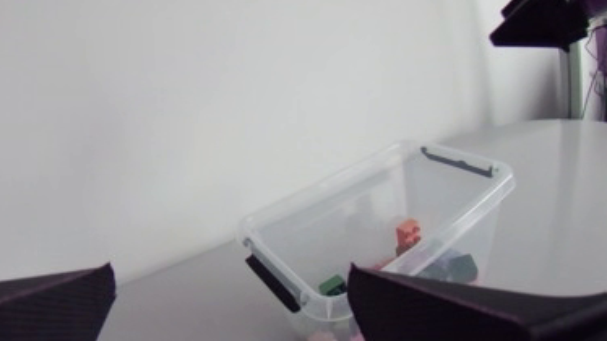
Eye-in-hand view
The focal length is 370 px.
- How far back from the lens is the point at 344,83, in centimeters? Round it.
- 75 cm.
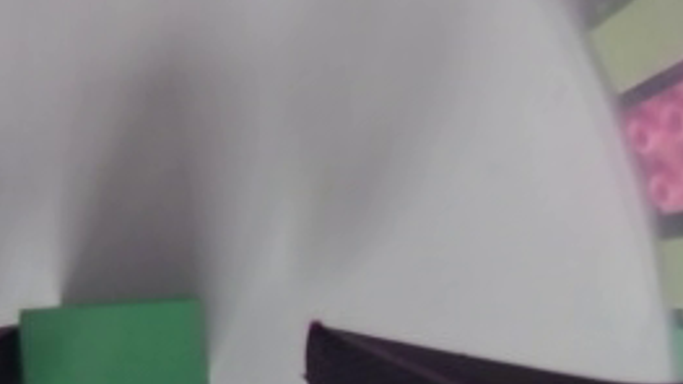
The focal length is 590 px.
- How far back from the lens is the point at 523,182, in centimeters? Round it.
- 15 cm.
